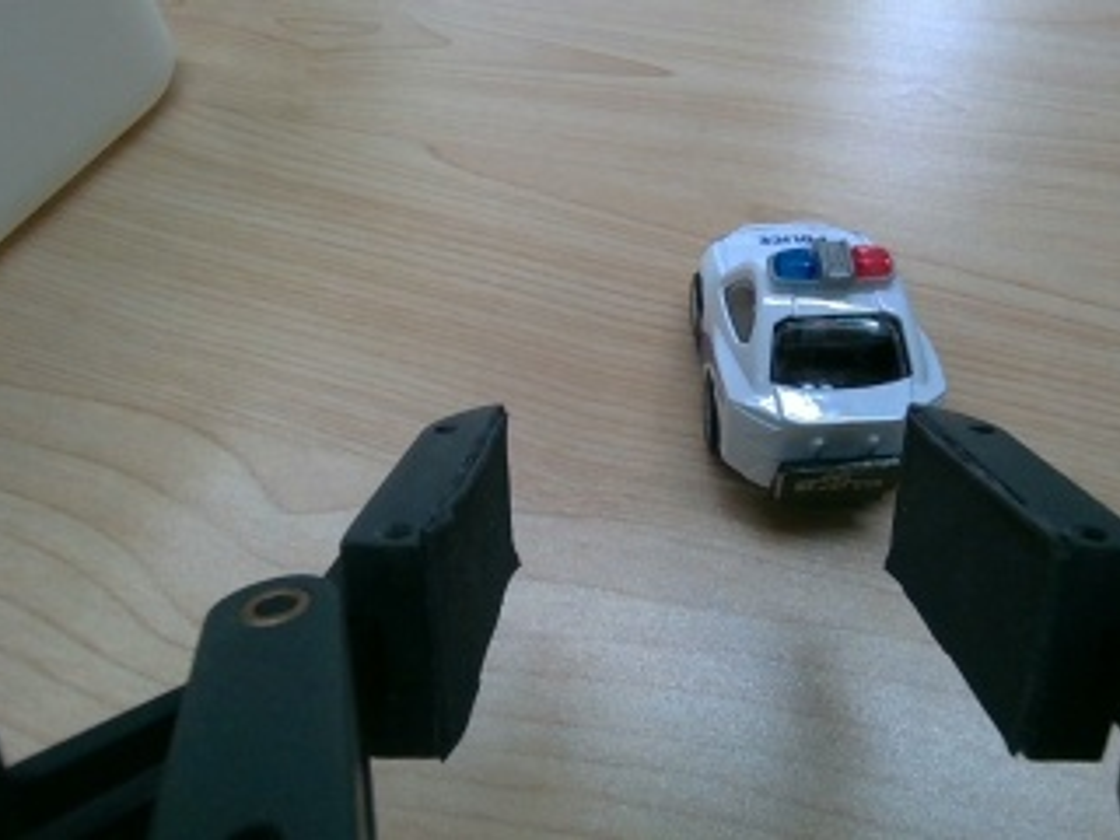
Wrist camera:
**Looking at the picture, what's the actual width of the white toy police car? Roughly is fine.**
0.04 m

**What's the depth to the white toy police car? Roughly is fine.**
0.13 m

